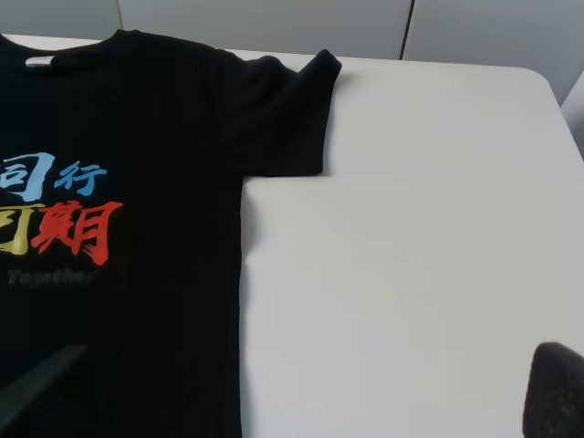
the spot at x=238, y=350 depth estimate: 15 inches
nearest pick (the spot at x=62, y=315, the spot at x=545, y=65): The spot at x=62, y=315
sensor-to-spot at x=247, y=224 distance: 18 inches
the spot at x=405, y=307 camera range: 17 inches
camera-to-spot at x=150, y=188 distance: 19 inches
depth of the spot at x=260, y=164: 20 inches
the spot at x=545, y=65 distance from the spot at x=238, y=350: 23 inches
spatial distance the spot at x=405, y=307 to the spot at x=62, y=315: 10 inches
